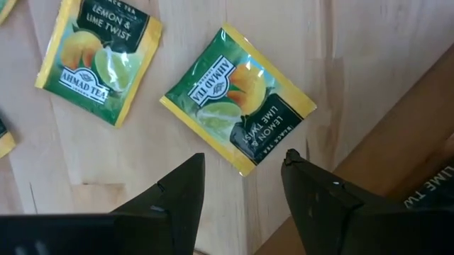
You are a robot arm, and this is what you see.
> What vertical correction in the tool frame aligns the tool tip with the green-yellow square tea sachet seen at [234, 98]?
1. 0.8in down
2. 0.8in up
2
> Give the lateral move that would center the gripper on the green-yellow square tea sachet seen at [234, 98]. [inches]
0.2in to the left
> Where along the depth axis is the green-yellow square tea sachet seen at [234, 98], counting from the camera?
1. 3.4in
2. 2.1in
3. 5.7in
3
